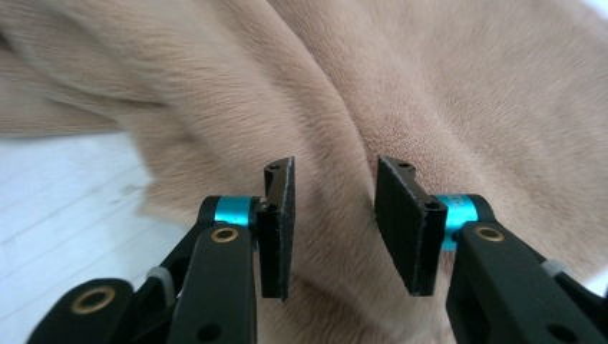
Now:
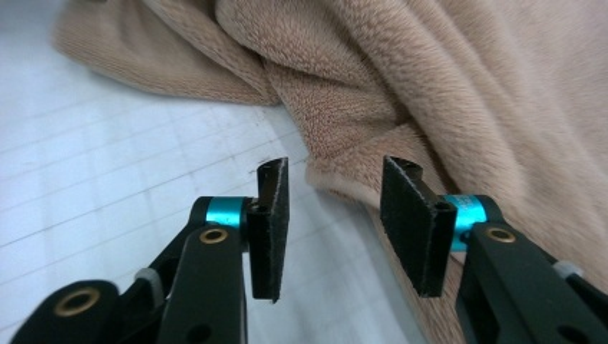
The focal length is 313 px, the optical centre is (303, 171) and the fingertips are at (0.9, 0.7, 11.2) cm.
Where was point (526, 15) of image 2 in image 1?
out of view
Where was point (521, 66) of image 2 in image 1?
[370, 45]
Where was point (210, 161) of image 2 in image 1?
[74, 198]
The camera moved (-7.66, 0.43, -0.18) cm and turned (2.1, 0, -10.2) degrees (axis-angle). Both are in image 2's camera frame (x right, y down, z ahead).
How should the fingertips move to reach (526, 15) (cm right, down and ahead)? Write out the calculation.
Match in image 1: out of view, so can't triangulate
Depth ≈ 21.7 cm
Right of the camera ≈ 15.7 cm
Down from the camera ≈ -11.0 cm
From the fingertips = (right, down, depth) - fingertips = (15.7, -11.0, 21.7) - (0.9, 0.7, 11.2) = (14.8, -11.7, 10.5) cm
If I closed now, would that point be between the fingertips? no
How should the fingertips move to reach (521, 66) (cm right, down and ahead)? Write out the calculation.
Match in image 1: (370, 45)
Lens distortion: small
Corrected for the turn = (370, 45) rotated by (-2.1, 0, 10.2) degrees = (389, 72)
Parallax in x = 389 - 521 = -132 px
Pixels from centre = 389 - 303 = 86 px
Depth = (focal length · move right - pixels from centre · move ahead) / parallax = (313 · (-7.66) - 86 · (-0.18)) / (-132) = (-2397.58 - (-15.48)) / (-132) = -2382.1 / (-132) = 18.0 cm
Right of the camera ≈ 12.7 cm
Down from the camera ≈ -6.1 cm
From the fingertips = (right, down, depth) - fingertips = (12.7, -6.1, 18.0) - (0.9, 0.7, 11.2) = (11.8, -6.8, 6.8) cm
If I closed now, would that point be between the fingertips? no
